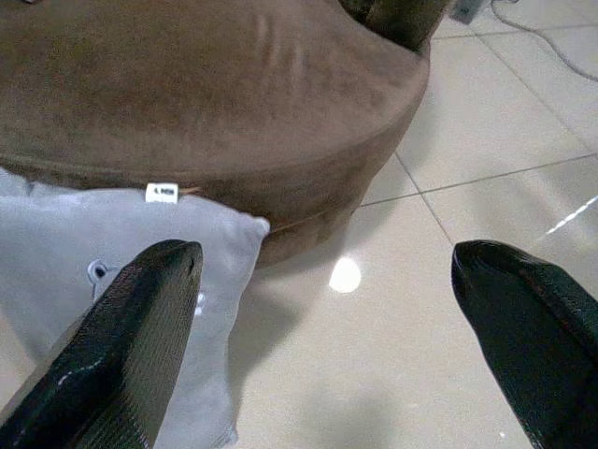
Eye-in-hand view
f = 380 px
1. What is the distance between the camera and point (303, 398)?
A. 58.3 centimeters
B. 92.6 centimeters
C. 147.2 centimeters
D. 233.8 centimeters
A.
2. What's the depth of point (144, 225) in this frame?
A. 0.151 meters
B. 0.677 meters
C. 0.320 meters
C.
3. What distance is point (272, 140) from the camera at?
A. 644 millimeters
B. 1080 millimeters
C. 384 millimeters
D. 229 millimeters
C.
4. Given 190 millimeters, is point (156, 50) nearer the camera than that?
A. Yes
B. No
B.
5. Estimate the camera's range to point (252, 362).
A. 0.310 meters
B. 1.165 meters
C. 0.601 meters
C.
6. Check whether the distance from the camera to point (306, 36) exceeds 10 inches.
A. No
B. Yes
B.
